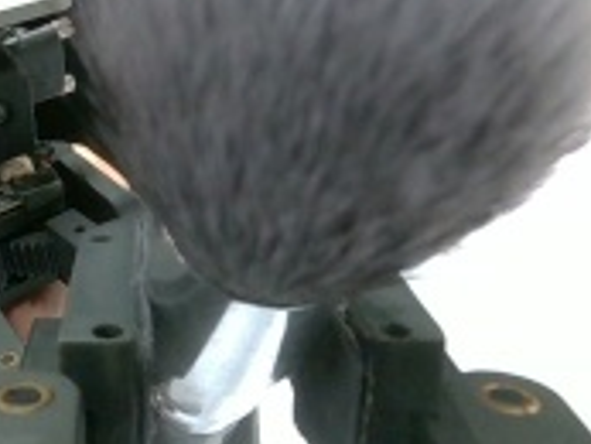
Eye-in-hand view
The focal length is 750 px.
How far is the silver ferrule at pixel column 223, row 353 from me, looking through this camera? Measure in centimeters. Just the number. 8.4
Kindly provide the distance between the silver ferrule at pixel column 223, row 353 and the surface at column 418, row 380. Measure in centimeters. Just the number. 2.1
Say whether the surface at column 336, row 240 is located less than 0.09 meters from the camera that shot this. yep
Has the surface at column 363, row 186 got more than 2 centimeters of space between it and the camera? yep
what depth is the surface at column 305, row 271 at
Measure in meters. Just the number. 0.062
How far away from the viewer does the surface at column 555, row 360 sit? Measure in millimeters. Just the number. 302
